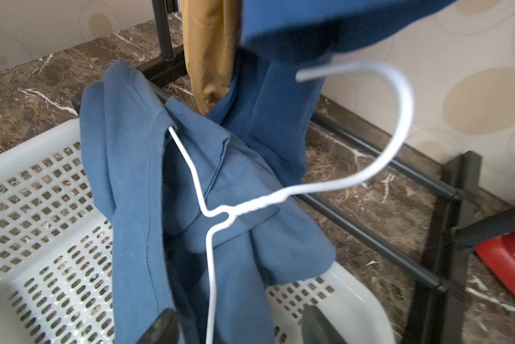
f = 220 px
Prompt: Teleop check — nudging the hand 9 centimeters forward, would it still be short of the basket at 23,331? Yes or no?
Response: No.

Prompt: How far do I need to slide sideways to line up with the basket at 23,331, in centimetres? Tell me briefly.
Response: 21.6 centimeters left.

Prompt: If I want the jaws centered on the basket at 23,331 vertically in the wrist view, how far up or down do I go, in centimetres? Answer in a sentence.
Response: You need 12.2 centimeters down.

